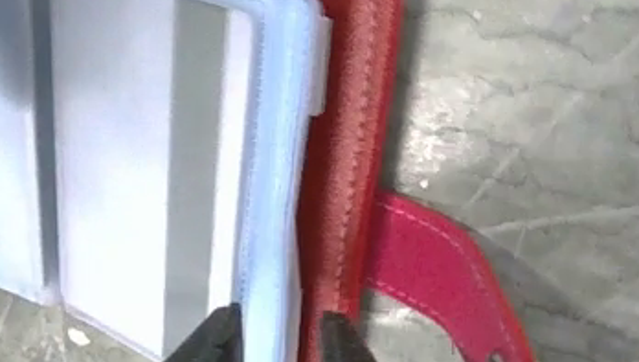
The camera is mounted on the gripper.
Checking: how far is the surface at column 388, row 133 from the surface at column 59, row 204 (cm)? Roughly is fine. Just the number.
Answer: 9
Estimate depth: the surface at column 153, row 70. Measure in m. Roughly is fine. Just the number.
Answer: 0.16
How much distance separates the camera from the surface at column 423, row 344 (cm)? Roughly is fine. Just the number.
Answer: 16
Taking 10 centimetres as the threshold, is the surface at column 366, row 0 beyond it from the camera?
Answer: Yep
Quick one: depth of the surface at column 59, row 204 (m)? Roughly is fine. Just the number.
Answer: 0.19
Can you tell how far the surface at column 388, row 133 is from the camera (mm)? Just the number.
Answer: 152
